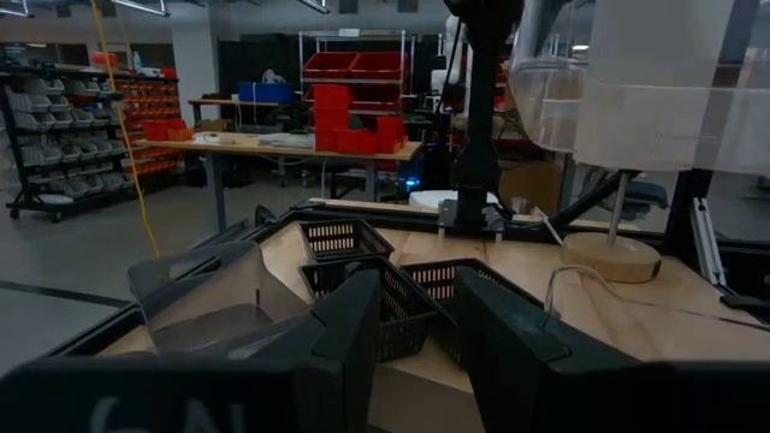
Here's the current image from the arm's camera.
Determine the left-right offset of the black slatted basket at (431,276) from the fingertips. (in inches) Answer in a sentence.
It comes to 1.7 inches right.

Determine if the end effector, advanced 20 inches along its pointing direction, would still be short of the black slatted basket at (431,276).
No.

